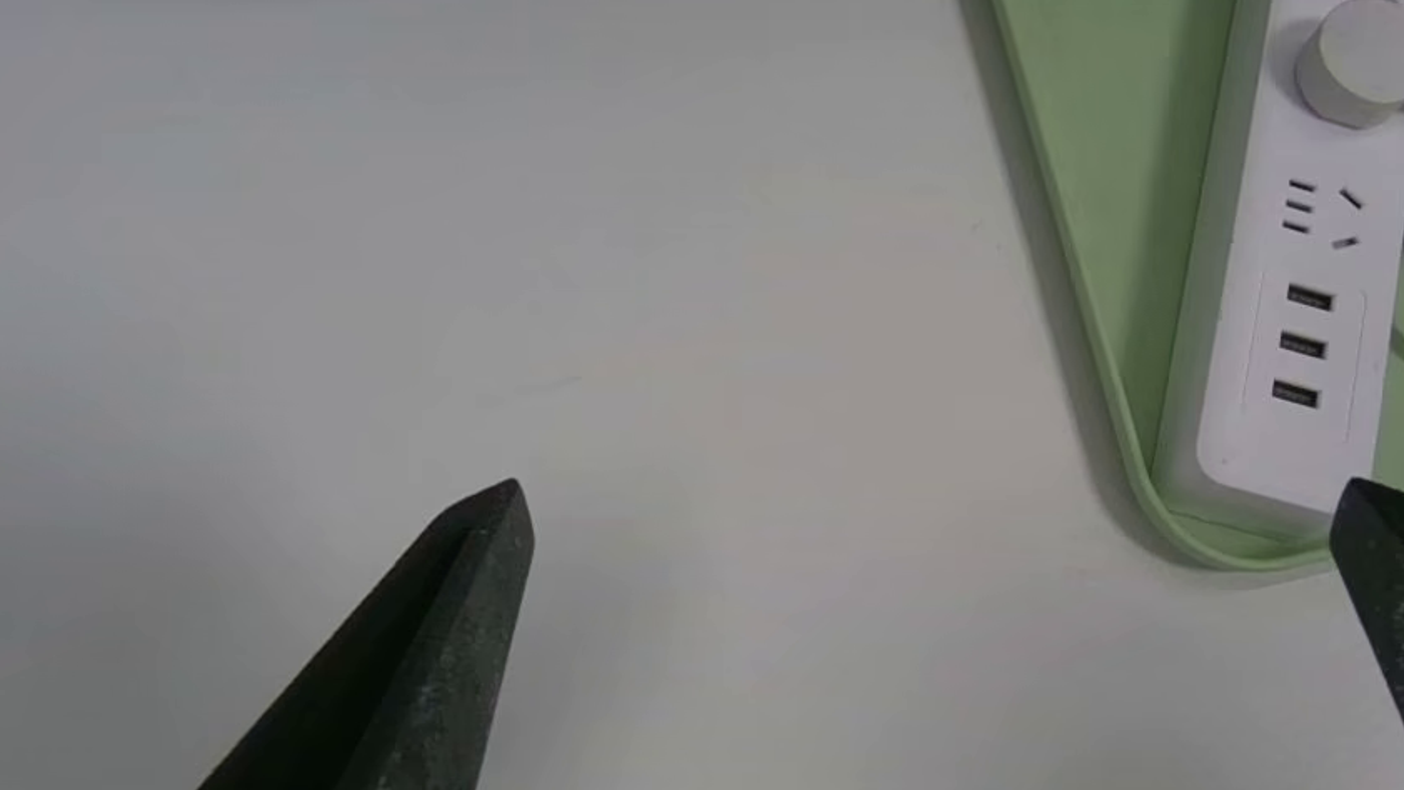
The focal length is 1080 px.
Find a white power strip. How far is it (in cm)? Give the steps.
Position in the image: (1289, 294)
Edges: (1199, 216), (1400, 249)
Apparent span = √((1400 - 1199)² + (249 - 216)²) = 204 px
Actual span ≈ 5.4 cm
Depth = focal length × actual span / apparent span = 1080 × 5.4 / 204 = 28.6 cm
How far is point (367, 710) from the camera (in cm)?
8.8
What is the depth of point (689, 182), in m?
0.313
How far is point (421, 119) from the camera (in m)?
0.309
